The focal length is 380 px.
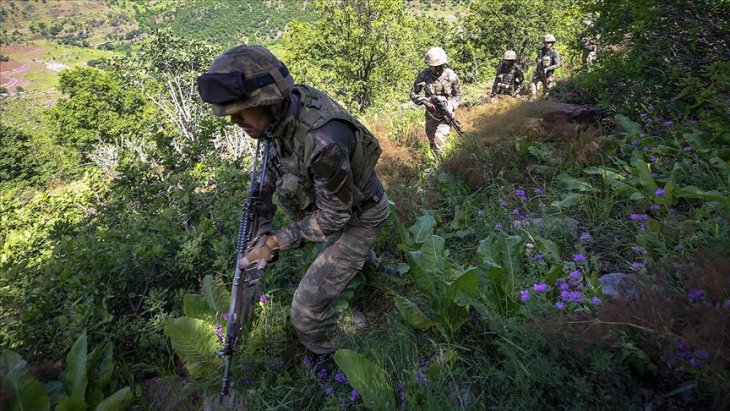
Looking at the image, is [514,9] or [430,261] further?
[514,9]

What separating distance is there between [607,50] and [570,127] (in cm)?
136

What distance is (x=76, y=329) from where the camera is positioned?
256 centimetres

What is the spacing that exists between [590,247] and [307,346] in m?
2.29

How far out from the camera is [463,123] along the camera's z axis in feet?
22.8

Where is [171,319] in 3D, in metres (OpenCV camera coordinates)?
(-1.27, 0.75, 2.51)

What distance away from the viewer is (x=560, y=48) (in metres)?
16.0

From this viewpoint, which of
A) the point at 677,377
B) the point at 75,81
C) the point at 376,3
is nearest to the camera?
the point at 677,377

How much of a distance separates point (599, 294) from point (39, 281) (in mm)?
3723

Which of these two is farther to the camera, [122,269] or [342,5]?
[342,5]

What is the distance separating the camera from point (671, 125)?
12.8ft

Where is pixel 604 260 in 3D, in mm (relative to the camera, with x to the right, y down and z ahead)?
(1783, 410, 2838)

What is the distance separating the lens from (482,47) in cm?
2508

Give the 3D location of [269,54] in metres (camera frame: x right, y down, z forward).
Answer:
(-0.53, -0.84, 2.12)

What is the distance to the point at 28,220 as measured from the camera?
15.8ft

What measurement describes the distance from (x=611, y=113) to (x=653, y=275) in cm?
382

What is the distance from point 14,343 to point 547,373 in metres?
3.27

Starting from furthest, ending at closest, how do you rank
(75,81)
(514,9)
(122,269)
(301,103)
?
(75,81), (514,9), (122,269), (301,103)

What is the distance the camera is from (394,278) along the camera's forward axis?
312 centimetres

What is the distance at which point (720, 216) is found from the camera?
240 centimetres

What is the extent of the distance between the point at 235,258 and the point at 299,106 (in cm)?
173

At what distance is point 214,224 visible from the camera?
380cm

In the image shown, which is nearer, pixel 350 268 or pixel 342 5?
pixel 350 268
